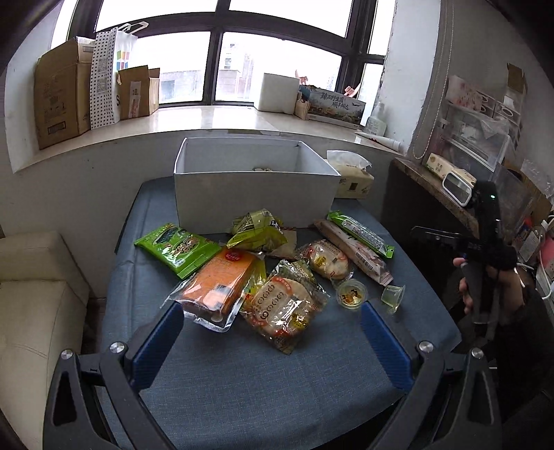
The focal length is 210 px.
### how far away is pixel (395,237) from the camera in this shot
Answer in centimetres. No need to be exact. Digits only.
106

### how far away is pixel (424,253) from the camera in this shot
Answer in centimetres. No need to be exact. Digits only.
114

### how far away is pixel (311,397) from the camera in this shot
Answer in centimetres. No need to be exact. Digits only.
19

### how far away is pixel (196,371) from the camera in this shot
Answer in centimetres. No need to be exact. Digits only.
20

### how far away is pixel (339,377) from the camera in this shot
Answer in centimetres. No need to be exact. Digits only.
21

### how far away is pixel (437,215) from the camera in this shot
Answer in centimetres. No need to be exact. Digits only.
105

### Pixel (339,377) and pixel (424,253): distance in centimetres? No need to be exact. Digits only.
131

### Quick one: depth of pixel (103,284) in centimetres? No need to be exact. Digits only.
66

